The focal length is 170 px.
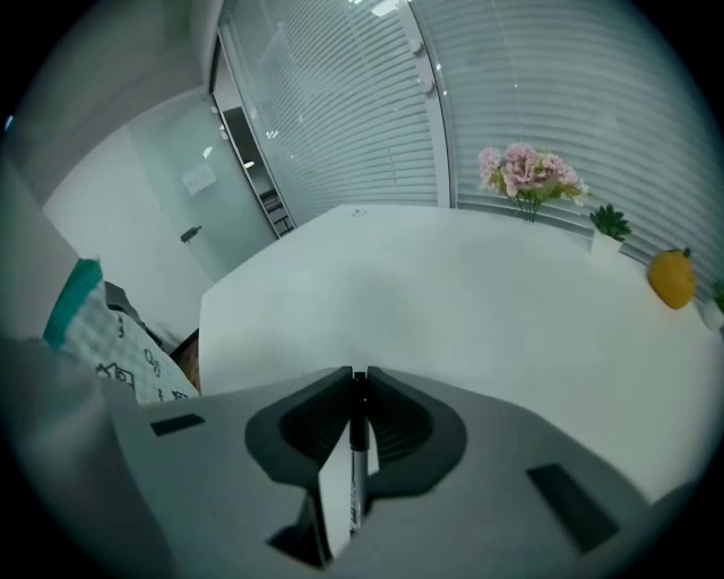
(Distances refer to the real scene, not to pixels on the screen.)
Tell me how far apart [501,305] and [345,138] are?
60.9 cm

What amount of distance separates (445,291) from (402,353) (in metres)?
0.097

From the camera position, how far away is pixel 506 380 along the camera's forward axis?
0.112 m

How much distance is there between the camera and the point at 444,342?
160mm

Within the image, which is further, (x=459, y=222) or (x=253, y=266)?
(x=253, y=266)

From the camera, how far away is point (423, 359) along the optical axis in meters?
0.154

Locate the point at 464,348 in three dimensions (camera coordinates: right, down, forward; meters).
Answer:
(0.099, 0.062, 0.148)

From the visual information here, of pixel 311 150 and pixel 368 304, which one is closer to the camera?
pixel 368 304

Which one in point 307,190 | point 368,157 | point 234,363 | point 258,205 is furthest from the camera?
point 258,205

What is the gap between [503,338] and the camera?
138mm

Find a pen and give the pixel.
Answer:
[358, 464]

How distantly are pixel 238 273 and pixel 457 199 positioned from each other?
0.639 metres

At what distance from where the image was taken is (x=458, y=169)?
1.019 ft

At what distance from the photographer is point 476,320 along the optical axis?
16.3 cm

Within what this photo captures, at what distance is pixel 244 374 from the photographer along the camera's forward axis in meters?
0.192

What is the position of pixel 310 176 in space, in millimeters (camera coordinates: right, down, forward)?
(-245, -505, 698)

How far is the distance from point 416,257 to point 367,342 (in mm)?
160

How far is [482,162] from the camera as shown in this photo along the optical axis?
21.6 cm
